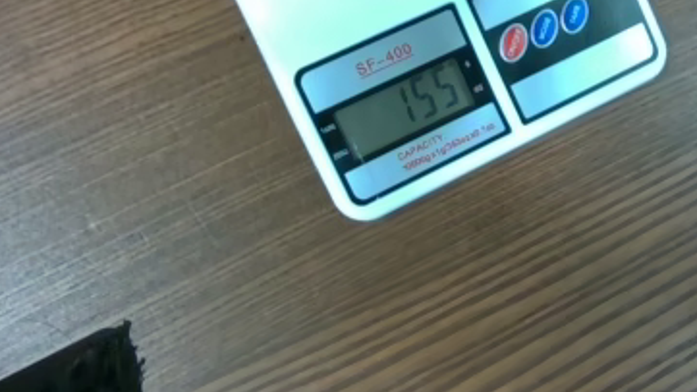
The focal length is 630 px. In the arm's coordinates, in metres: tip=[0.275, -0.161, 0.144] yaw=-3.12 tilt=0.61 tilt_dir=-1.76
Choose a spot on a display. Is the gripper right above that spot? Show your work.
Display: pixel (427, 97)
Where the gripper would land: (383, 284)
Offset right in the image ~ 0.015 m
Offset up in the image ~ 0.072 m
Image right, in the arm's axes = (cos(yaw), sin(yaw)) = (cos(-3.12), sin(-3.12)) = (-1.000, -0.022)
Image up, in the arm's axes = (-sin(yaw), cos(yaw)) = (0.022, -1.000)
Move = offset right * image right + offset up * image up = 0.015 * (-1.000, -0.022) + 0.072 * (0.022, -1.000) = (-0.013, -0.072) m
Target = tip + move = (0.275, -0.161) + (-0.013, -0.072) = (0.262, -0.233) m
Distance to move = sqrt((-0.013)**2 + (-0.072)**2) = 0.073 m
Lined up (within 0.02 m)? 0.073 >= 0.02, so no
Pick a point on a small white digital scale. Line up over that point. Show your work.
Small white digital scale: pixel (445, 58)
Where the gripper would land: (383, 284)
Offset right in the image ~ 0.021 m
Offset up in the image ~ 0.087 m
Image right, in the arm's axes = (cos(yaw), sin(yaw)) = (cos(-3.12), sin(-3.12)) = (-1.000, -0.022)
Image up, in the arm's axes = (-sin(yaw), cos(yaw)) = (0.022, -1.000)
Move = offset right * image right + offset up * image up = 0.021 * (-1.000, -0.022) + 0.087 * (0.022, -1.000) = (-0.019, -0.087) m
Target = tip + move = (0.275, -0.161) + (-0.019, -0.087) = (0.256, -0.248) m
Distance to move = sqrt((-0.019)**2 + (-0.087)**2) = 0.089 m
Lined up before the move (within 0.02 m)? 0.089 >= 0.02, so no
